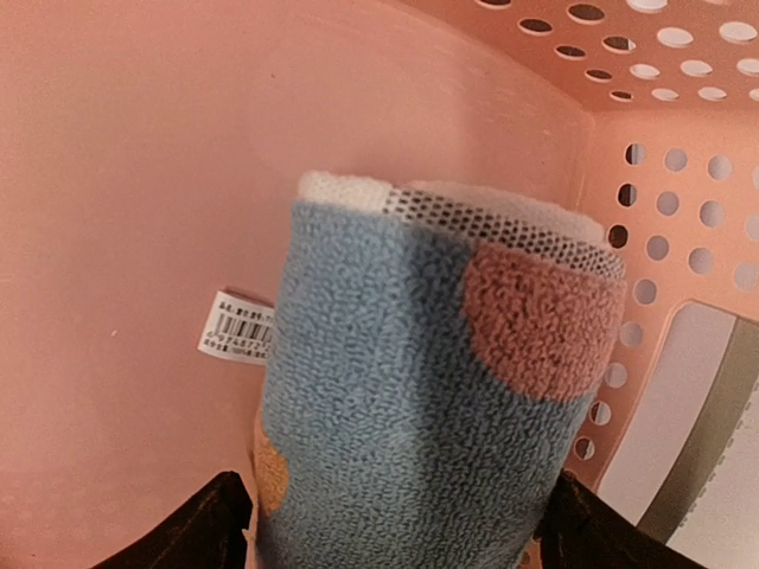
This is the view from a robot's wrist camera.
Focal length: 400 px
The correct sideways move for the gripper to avoid the label is to the right.
To reach the towel @ x=448, y=313, the label would have to move horizontally in the image, toward the right.
Along the camera's depth axis, the towel @ x=448, y=313 relative to the label is closer.
